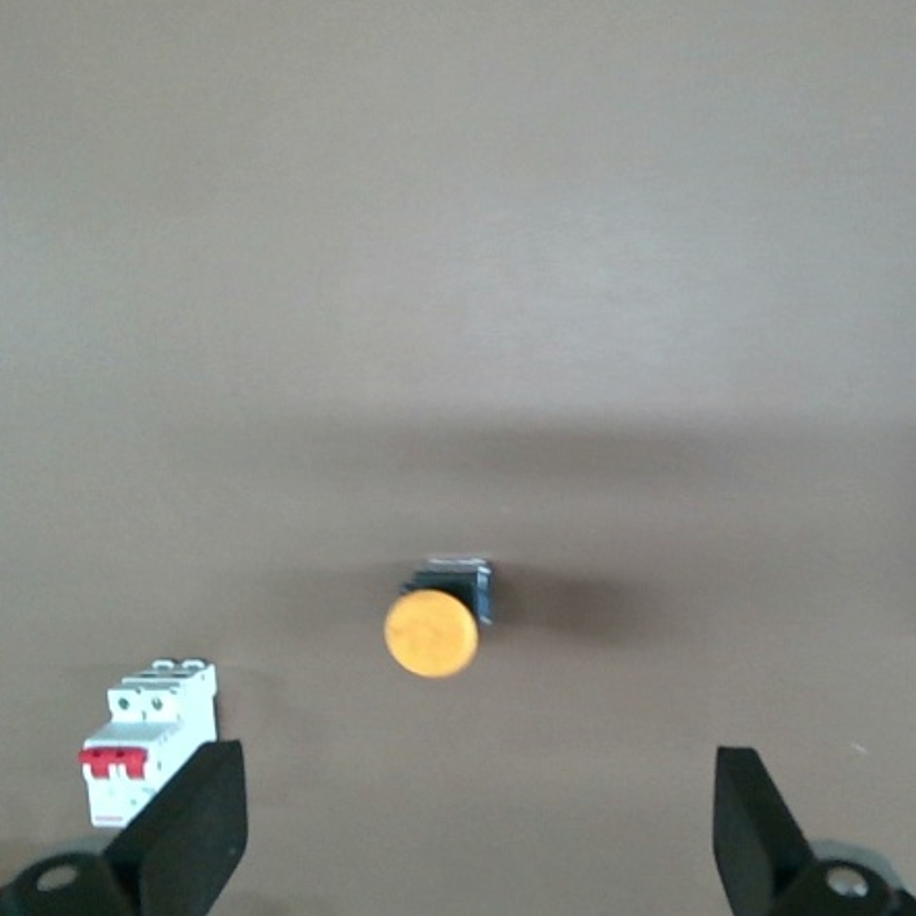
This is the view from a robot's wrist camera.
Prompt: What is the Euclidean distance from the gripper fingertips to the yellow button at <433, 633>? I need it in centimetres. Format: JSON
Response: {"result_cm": 19.4}

